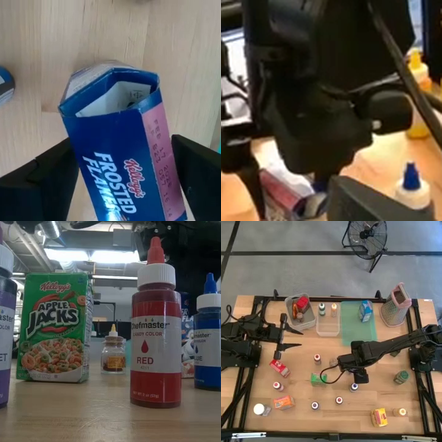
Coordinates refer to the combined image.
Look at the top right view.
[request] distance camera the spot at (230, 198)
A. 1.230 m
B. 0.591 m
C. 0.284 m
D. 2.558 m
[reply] B
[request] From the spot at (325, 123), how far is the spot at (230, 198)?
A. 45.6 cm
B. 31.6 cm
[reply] B
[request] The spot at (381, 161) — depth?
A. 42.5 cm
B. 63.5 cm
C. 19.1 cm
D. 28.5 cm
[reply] B
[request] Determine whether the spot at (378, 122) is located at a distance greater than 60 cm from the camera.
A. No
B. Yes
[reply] A
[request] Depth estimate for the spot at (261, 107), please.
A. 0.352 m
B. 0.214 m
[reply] A
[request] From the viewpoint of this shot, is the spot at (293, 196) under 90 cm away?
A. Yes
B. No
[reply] A
